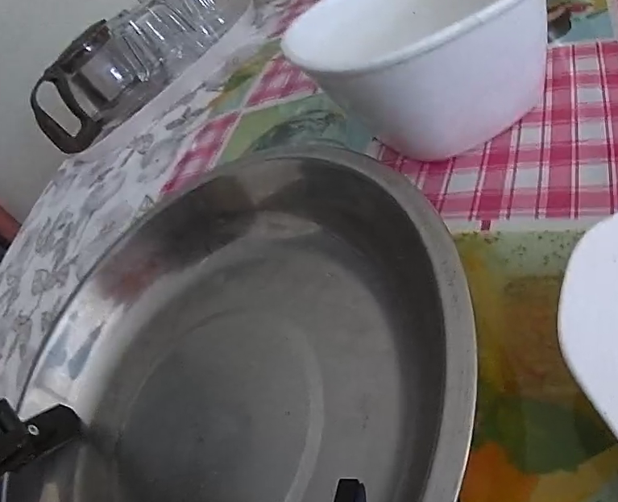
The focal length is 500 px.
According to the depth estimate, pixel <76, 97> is 50.9 cm from the camera.
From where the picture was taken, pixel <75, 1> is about 66.1 cm away.
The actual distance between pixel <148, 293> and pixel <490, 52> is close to 18.3 cm.
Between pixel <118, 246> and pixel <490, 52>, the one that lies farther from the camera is pixel <118, 246>.
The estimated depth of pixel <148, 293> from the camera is 23.4 cm.
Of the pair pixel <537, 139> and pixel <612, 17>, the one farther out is pixel <612, 17>.
